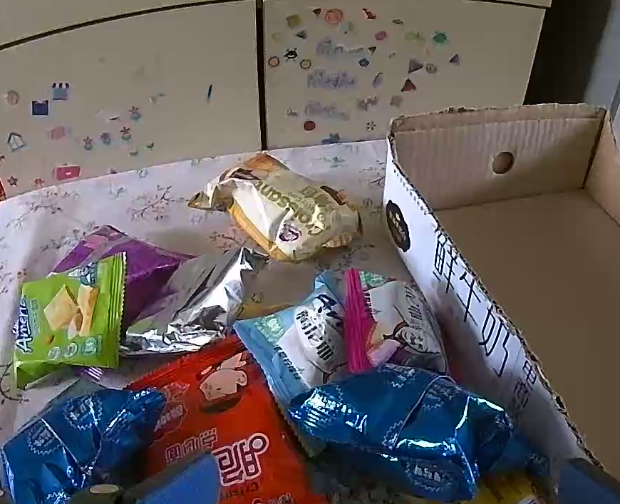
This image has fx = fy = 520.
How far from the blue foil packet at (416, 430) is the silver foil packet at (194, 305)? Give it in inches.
5.6
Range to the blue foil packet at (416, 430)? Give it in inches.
7.6
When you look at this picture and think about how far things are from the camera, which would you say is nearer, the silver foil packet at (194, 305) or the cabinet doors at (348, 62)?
silver foil packet
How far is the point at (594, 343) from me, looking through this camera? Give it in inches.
11.7
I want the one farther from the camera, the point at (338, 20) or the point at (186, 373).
point at (338, 20)
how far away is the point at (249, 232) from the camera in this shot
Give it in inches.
14.8
